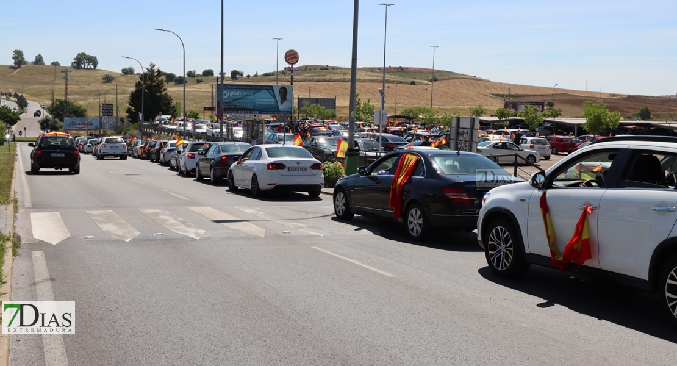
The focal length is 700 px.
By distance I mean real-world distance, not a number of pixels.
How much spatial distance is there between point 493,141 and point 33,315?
124 feet

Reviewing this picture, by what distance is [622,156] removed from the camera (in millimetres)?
7242

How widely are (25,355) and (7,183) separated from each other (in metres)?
17.2

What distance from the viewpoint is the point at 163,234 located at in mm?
12164

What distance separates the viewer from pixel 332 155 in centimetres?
3394

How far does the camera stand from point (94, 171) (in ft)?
107

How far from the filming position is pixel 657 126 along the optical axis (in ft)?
230

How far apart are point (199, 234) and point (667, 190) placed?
312 inches

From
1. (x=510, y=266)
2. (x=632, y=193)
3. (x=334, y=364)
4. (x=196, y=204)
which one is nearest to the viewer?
(x=334, y=364)

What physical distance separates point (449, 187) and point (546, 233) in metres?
3.37

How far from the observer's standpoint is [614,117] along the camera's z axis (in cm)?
7094

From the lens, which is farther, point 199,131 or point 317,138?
point 199,131

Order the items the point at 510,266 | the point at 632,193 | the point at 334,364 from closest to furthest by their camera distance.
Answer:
the point at 334,364, the point at 632,193, the point at 510,266

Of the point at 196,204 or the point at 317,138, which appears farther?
the point at 317,138

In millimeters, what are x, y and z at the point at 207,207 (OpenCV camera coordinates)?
(-3131, 577, 16703)

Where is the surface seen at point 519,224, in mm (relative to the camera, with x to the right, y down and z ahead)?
(2210, 509, 8500)

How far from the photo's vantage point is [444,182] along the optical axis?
37.4 ft

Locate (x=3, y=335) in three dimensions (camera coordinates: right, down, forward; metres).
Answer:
(-2.84, 1.30, 5.92)

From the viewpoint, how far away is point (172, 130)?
76812mm

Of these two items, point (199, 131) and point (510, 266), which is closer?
point (510, 266)

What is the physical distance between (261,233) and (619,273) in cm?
679

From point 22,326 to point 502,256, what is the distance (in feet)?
18.2

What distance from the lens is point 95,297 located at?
24.6ft
